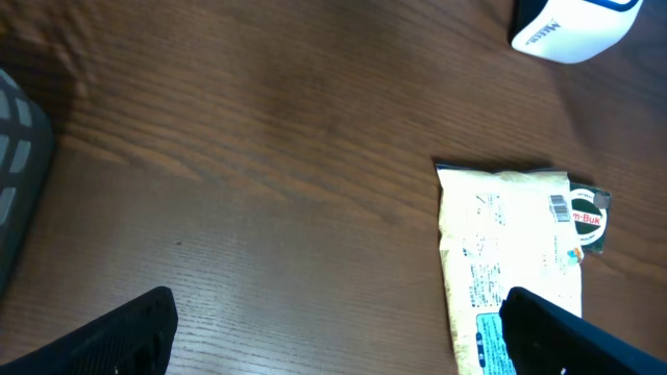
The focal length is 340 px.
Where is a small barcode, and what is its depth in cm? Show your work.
Position in the image: (559, 204)
Edge pixels: (556, 195), (563, 220)
Size in pixels = sqrt((563 - 556)^2 + (220 - 195)^2) = 26 px
Physical size ≈ 2.3 cm
Distance from the camera = focal length * physical size / size in pixels = 340 * 2.3 / 26 = 30.1 cm
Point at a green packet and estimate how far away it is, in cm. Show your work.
Position in the image: (591, 199)
Edge pixels: (590, 186), (590, 252)
Size in pixels = 252 - 186 = 66 px
Physical size ≈ 6.6 cm
Distance from the camera = focal length * physical size / size in pixels = 340 * 6.6 / 66 = 34.0 cm
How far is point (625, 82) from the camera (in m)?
0.37
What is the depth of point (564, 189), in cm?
30.3
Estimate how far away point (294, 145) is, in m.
0.30
